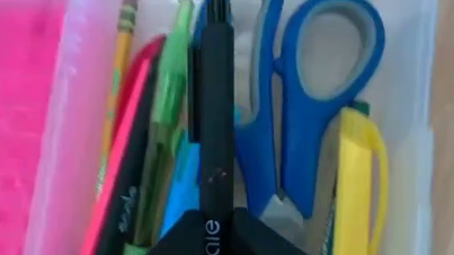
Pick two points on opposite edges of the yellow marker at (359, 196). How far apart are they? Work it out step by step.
Real size ≈ 1.6 cm
Edges: (337, 195), (386, 198)
Size in pixels = √((386 - 337)² + (198 - 195)²) = 49 px
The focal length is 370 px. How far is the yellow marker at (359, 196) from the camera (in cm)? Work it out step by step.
Distance = focal length · real size / size in pixels = 370 · 1.6 / 49 = 12.1 cm
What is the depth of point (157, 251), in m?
0.078
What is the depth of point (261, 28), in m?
0.143
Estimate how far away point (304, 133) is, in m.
0.137
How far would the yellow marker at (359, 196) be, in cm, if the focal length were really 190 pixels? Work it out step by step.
Distance = focal length · real size / size in pixels = 190 · 1.6 / 49 = 6.2 cm
